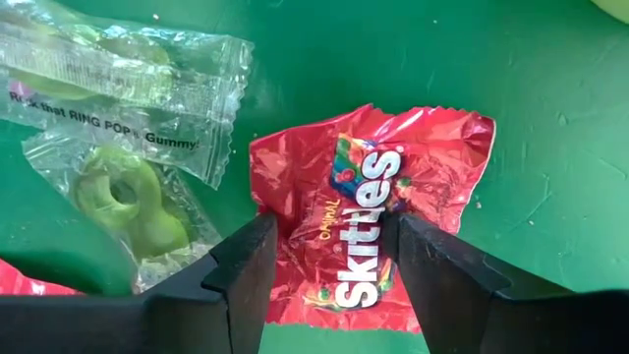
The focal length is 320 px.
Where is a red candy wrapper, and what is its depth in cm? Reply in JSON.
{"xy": [350, 167], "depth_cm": 10.1}
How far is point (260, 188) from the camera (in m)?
0.10
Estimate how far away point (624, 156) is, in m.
0.11
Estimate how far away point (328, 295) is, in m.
0.11
